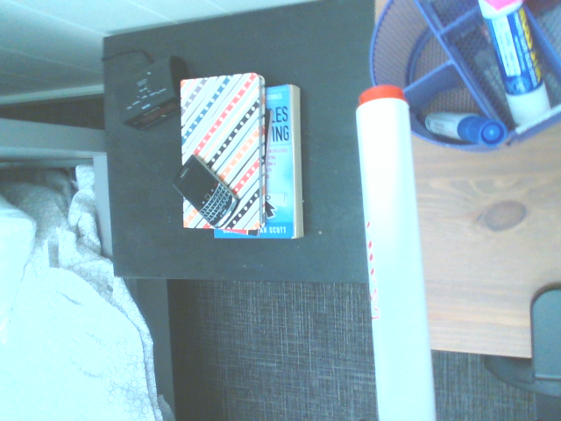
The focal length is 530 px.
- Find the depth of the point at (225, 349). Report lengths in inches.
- 55.7 inches
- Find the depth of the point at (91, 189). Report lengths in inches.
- 42.5 inches
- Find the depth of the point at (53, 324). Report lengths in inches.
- 41.8 inches
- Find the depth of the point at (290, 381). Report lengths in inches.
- 52.9 inches
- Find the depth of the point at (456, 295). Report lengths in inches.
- 15.8 inches
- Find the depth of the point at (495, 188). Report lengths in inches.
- 15.1 inches
